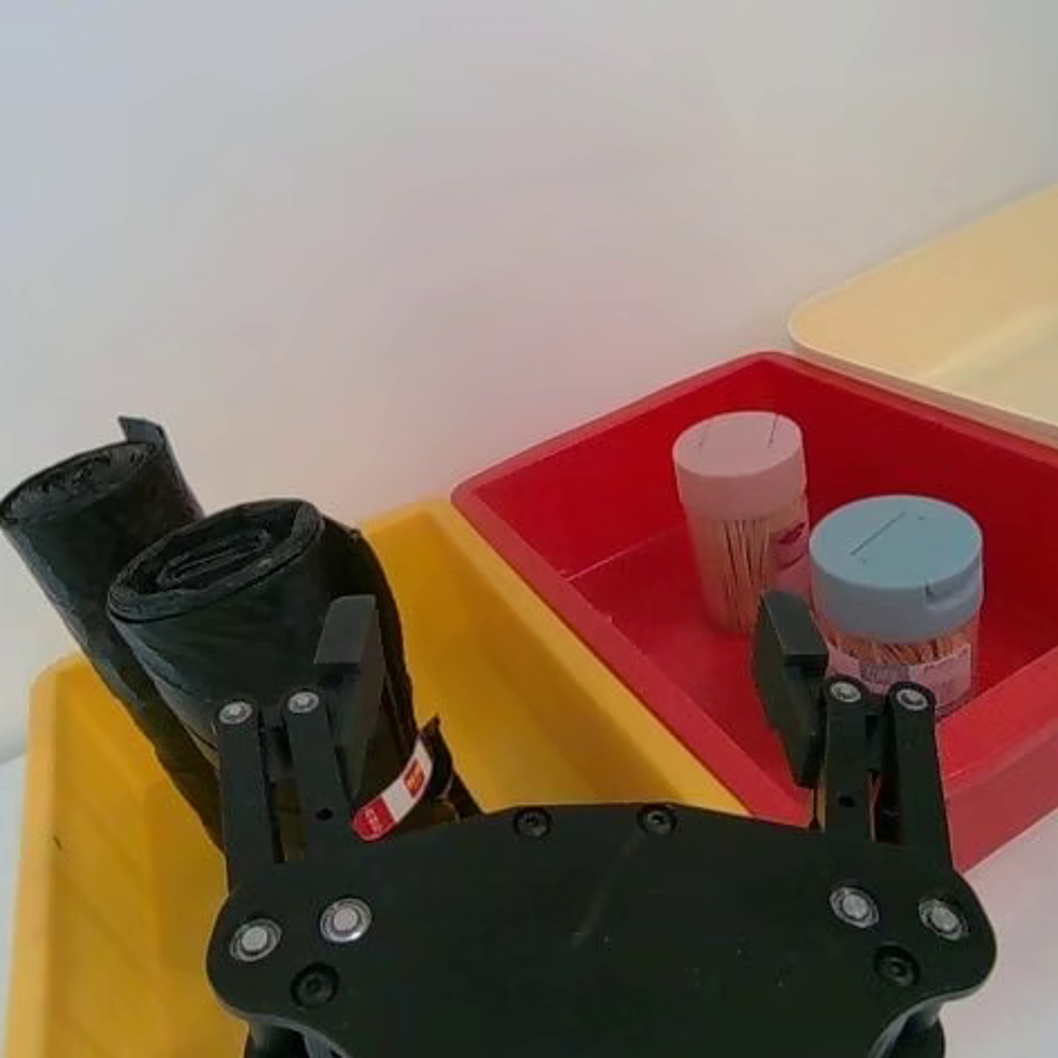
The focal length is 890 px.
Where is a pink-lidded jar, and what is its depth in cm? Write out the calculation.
Location: (743, 516)
Edges: (689, 531), (807, 514)
Apparent size = √((807 - 689)² + (531 - 514)²) = 119 px
Physical size ≈ 4.5 cm
Depth = focal length × physical size / apparent size = 890 × 4.5 / 119 = 33.7 cm
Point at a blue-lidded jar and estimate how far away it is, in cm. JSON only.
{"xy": [895, 592], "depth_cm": 24.8}
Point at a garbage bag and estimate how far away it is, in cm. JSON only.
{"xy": [234, 592], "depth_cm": 17.4}
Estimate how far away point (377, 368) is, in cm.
43.4
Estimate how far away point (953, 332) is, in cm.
50.4
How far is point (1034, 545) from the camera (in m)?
0.315
